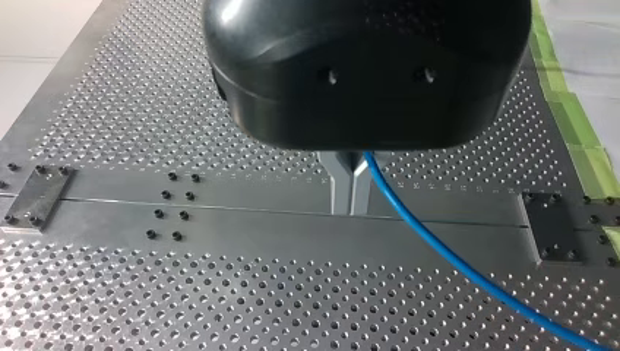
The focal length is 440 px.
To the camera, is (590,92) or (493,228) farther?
(590,92)

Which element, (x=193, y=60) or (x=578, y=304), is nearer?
(x=578, y=304)

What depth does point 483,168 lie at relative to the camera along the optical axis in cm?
59.5

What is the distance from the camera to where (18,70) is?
1.818 metres

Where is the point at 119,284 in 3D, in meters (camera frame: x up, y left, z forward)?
(-0.102, 0.211, 0.480)

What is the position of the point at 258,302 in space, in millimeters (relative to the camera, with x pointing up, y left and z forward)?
(-119, 60, 469)

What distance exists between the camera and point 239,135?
0.631 meters

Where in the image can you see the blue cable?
[411,220]

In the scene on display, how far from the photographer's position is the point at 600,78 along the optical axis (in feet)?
2.398

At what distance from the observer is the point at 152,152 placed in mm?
606

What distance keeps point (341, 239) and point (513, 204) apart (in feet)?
0.735

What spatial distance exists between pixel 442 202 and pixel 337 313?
20.1 centimetres

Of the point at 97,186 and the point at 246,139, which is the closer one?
the point at 97,186

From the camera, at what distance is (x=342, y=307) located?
46.6 cm

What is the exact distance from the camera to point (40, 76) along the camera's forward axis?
1.794 m

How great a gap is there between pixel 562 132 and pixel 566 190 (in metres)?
0.114

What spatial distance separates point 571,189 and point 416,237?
222 mm

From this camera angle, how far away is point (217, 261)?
1.641 feet
